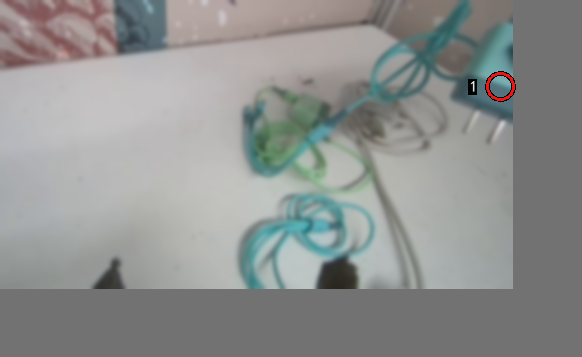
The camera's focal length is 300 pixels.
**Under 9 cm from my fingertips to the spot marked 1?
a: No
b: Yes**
a

